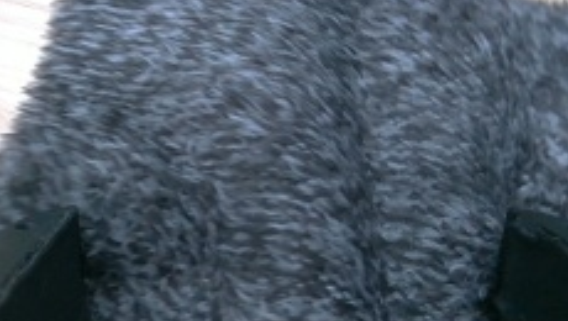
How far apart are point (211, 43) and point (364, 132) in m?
0.040

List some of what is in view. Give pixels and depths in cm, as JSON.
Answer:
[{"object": "shaggy grey cloth", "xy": [374, 201], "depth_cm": 10.3}]

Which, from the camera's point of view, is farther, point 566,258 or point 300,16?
point 300,16

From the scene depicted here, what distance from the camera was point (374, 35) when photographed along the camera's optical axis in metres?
0.129

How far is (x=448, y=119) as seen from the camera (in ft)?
0.373

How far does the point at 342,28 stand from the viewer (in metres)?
0.130

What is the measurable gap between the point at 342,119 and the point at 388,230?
0.085 ft

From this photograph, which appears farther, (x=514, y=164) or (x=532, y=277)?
(x=514, y=164)

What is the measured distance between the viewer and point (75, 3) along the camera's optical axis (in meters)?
0.134

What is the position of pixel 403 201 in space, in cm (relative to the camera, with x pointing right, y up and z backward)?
(2.2, -0.8, -10.3)

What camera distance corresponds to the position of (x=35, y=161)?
10.4 centimetres

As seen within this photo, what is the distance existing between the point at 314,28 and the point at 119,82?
0.046 m

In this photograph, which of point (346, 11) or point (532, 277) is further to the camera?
point (346, 11)

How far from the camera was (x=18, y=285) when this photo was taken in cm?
6.7

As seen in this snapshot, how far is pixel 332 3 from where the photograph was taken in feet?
0.437

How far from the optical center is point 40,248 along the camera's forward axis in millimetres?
75

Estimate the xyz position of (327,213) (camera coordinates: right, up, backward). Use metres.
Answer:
(0.008, -0.010, -0.098)

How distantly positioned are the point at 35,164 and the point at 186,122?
3.1 cm
